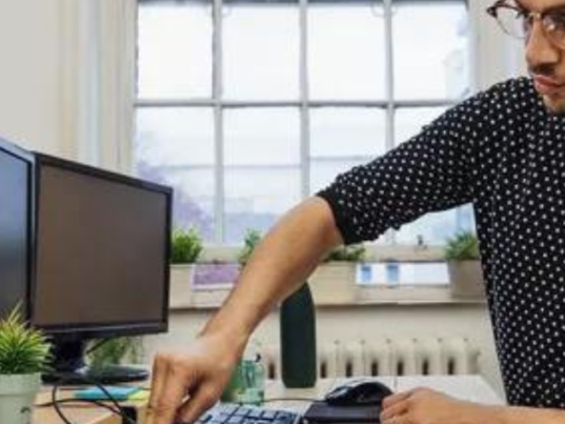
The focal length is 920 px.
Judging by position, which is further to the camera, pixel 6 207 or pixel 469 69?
pixel 469 69

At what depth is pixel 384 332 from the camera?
2.42m

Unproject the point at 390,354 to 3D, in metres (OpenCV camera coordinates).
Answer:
(0.28, 0.37, 2.35)

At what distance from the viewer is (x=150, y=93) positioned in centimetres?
272

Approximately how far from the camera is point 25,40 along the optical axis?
8.26ft

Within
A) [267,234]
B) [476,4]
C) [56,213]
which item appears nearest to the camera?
[267,234]

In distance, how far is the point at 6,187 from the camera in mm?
1267

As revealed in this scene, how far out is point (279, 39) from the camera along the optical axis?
107 inches

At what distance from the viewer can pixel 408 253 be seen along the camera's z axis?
2.57m

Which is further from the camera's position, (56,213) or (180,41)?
(180,41)

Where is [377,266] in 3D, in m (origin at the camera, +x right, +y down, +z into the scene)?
(0.27, 0.15, 2.58)

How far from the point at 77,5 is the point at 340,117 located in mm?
777

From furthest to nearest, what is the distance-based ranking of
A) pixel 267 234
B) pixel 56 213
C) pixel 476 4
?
pixel 476 4 > pixel 56 213 > pixel 267 234

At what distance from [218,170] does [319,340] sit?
597mm

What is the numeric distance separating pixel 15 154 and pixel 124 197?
1.58 ft

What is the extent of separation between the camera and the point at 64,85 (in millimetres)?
2497

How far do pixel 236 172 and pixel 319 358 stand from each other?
2.09 feet

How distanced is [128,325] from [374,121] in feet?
3.83

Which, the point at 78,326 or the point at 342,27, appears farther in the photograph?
the point at 342,27

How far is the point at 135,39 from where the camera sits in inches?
107

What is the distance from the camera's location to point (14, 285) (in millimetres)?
1275

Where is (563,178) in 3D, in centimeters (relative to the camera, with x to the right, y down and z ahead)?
(35, -4, 112)

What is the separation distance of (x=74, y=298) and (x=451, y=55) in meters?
1.51
